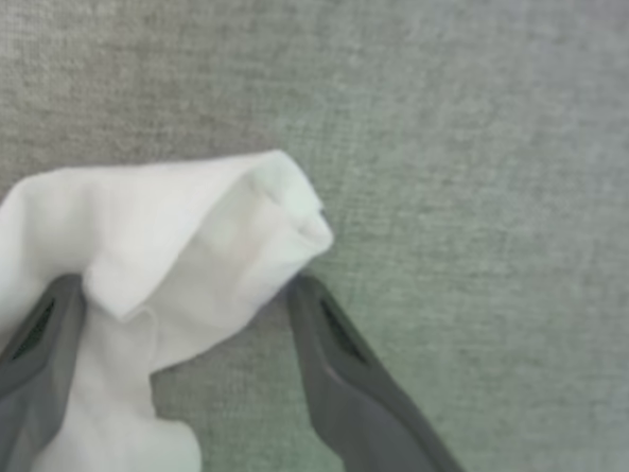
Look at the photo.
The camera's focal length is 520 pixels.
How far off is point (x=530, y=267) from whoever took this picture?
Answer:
4.7 inches
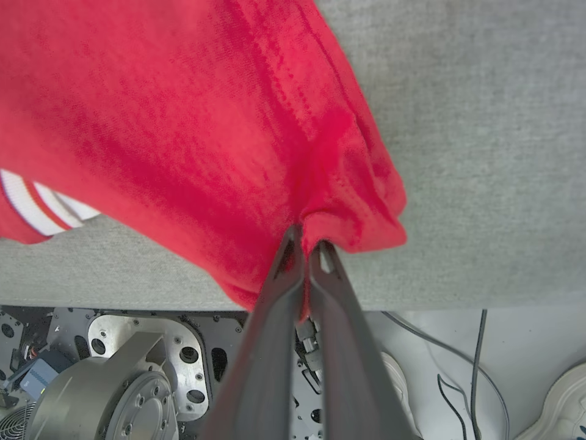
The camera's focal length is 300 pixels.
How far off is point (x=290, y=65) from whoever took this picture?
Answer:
3.8 inches
